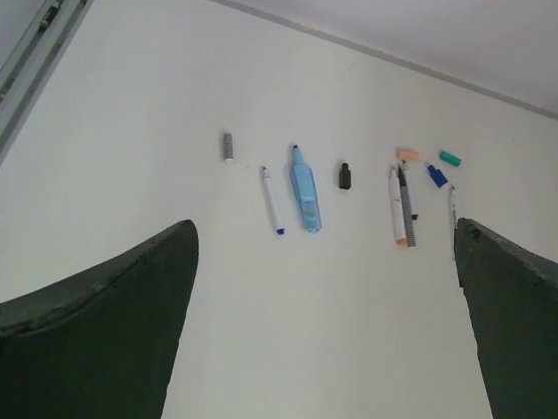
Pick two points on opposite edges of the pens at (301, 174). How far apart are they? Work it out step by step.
Real size ≈ 11.6 cm
Endpoints: (295, 144), (313, 232)
Size in pixels = sqrt((313 - 295)^2 + (232 - 144)^2) = 90 px
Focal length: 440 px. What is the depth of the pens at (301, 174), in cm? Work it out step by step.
Distance from the camera = focal length * real size / size in pixels = 440 * 11.6 / 90 = 56.7 cm
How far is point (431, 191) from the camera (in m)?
0.603
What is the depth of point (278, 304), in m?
0.464
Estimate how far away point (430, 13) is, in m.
0.637
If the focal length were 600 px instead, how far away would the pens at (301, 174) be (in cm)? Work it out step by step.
Distance from the camera = focal length * real size / size in pixels = 600 * 11.6 / 90 = 77.3 cm
